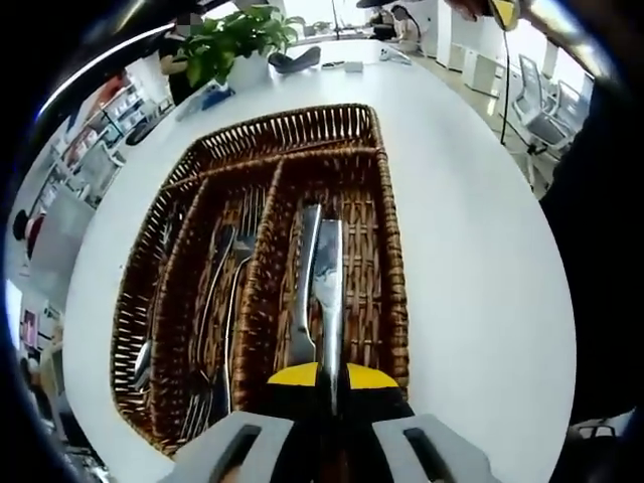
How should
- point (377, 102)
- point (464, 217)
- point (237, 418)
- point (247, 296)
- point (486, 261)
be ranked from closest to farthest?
point (237, 418)
point (247, 296)
point (486, 261)
point (464, 217)
point (377, 102)

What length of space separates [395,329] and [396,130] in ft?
0.86

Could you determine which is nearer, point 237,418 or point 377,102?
point 237,418

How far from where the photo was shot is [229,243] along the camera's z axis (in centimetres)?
18.1

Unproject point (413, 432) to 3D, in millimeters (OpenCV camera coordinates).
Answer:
(26, 55, 48)

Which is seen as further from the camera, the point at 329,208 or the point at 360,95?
the point at 360,95

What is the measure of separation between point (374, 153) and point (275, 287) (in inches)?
5.06

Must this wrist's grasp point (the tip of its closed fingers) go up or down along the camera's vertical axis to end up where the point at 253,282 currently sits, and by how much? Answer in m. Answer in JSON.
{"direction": "up", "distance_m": 0.038}

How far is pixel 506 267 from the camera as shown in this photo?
0.14m

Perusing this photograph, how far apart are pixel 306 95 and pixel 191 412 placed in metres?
0.53

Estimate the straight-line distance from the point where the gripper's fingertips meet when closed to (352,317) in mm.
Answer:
26

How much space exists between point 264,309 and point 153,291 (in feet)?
0.52

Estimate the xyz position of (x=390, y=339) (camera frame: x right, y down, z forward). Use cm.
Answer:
(2.9, 4.0, 9.9)

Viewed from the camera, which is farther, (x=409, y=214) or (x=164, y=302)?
(x=409, y=214)

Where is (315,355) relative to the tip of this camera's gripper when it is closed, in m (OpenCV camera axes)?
(-0.009, 0.012, 0.006)

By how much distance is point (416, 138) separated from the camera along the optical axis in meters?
0.23

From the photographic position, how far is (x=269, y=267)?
0.14 metres

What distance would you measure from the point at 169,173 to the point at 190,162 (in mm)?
41

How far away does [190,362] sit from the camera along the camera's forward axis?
0.14 meters

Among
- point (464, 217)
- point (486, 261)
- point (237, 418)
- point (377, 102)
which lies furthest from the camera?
point (377, 102)

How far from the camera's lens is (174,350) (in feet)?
0.42

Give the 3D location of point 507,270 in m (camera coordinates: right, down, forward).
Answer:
(0.155, 0.008, 0.142)

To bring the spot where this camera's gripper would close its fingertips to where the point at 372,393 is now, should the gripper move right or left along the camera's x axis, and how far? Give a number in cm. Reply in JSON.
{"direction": "right", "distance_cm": 1.9}

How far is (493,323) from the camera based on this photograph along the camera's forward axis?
0.413 ft

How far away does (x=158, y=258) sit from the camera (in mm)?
184

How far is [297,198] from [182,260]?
0.390 ft

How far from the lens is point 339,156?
0.525 feet
